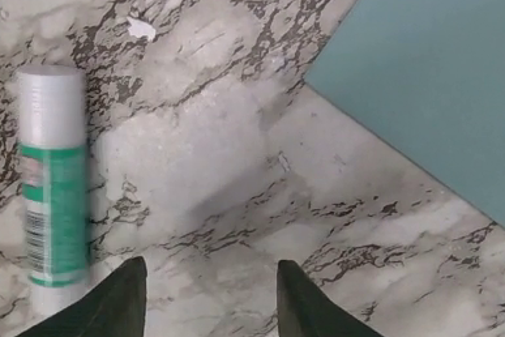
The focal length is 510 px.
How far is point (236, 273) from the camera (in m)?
0.172
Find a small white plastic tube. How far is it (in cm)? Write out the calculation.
Pixel: (52, 89)
Edge pixels: (22, 191), (86, 189)
Span in pixels = sqrt((86 - 22)^2 + (191 - 189)^2) = 64 px
Actual span: about 2.0 cm
Distance from the camera = focal length * actual span / span in pixels = 510 * 2.0 / 64 = 15.9 cm
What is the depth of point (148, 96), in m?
0.157
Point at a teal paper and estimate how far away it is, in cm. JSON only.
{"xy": [489, 52], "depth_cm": 13.1}
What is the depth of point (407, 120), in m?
0.142
